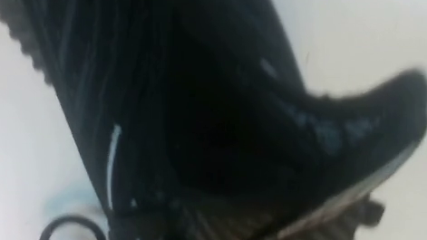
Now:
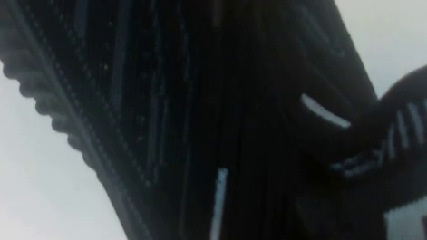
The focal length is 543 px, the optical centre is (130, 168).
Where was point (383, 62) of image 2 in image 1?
out of view
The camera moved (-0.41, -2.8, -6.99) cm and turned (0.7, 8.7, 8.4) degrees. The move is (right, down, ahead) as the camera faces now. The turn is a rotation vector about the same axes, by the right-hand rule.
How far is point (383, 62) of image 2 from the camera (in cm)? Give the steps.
In image 1: out of view, so can't triangulate
Estimated depth ~ 37.7 cm
